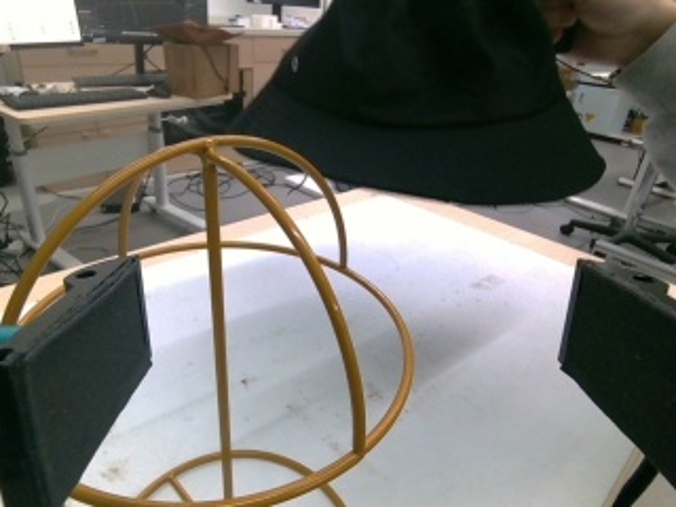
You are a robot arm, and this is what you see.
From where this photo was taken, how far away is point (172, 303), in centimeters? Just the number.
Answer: 51.7
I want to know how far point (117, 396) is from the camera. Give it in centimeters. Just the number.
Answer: 7.5
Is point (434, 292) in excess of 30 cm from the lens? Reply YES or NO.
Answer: YES
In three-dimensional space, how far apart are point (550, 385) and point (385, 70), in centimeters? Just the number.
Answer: 32.4
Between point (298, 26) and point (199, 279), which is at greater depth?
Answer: point (298, 26)
